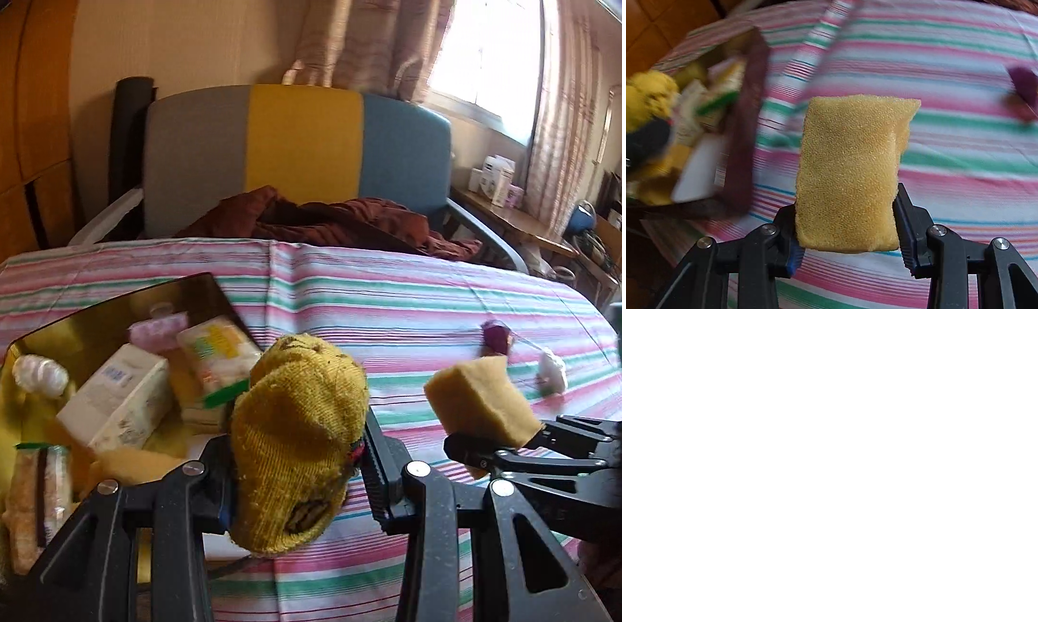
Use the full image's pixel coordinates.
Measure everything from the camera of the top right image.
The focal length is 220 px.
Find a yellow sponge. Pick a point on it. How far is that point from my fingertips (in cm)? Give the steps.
Where the fingertips would meet: at (853, 191), depth ≈ 12.9 cm
Yellow sponge: at (853, 170), depth ≈ 8.5 cm
Forward = object depth - fingertip depth = 8.5 - 12.9 = -4.4 cm
Right of the fingertips ≈ -0.1 cm
Down from the fingertips ≈ -2.1 cm
Distance = √(forward² + right² + down²) = √((-4.4)² + (-0.1)² + (-2.1)²) = 4.9 cm
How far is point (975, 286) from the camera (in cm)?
11.1
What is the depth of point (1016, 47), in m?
0.24
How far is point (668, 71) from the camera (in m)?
0.49
